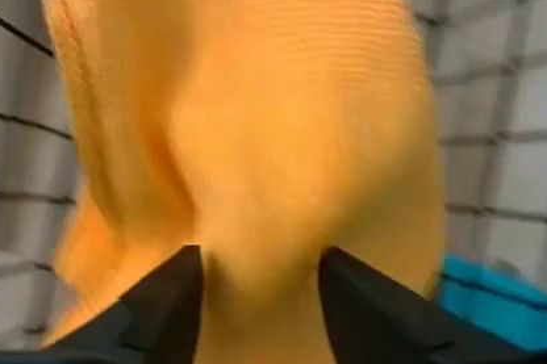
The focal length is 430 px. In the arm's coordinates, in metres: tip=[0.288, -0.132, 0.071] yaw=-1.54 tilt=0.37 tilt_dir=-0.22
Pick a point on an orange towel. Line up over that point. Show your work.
Orange towel: at (242, 67)
Where the gripper would land: (266, 269)
Error right in the image ≈ -0.006 m
Error up in the image ≈ 0.051 m
Image right, in the arm's axes = (cos(yaw), sin(yaw)) = (cos(-1.54), sin(-1.54)) = (0.031, -1.000)
Image up, in the arm's axes = (-sin(yaw), cos(yaw)) = (1.000, 0.031)
Move = error right * image right + error up * image up = -0.006 * (0.031, -1.000) + 0.051 * (1.000, 0.031) = (0.051, 0.008) m
New position = tip + move = (0.288, -0.132) + (0.051, 0.008) = (0.339, -0.124) m
Length of the move = sqrt(0.051^2 + 0.008^2) = 0.052 m
Lined up before the move (within 0.02 m)? 0.052 >= 0.02, so no
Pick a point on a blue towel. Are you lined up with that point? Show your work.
Blue towel: at (491, 297)
Where the gripper would land: (266, 269)
Error right in the image ≈ 0.132 m
Error up in the image ≈ -0.031 m
Image right, in the arm's axes = (cos(yaw), sin(yaw)) = (cos(-1.54), sin(-1.54)) = (0.031, -1.000)
Image up, in the arm's axes = (-sin(yaw), cos(yaw)) = (1.000, 0.031)
Move = error right * image right + error up * image up = 0.132 * (0.031, -1.000) + (-0.031) * (1.000, 0.031) = (-0.027, -0.133) m
New position = tip + move = (0.288, -0.132) + (-0.027, -0.133) = (0.261, -0.265) m
Length of the move = sqrt((-0.027)^2 + (-0.133)^2) = 0.136 m
Lined up (within 0.02 m)? 0.136 >= 0.02, so no
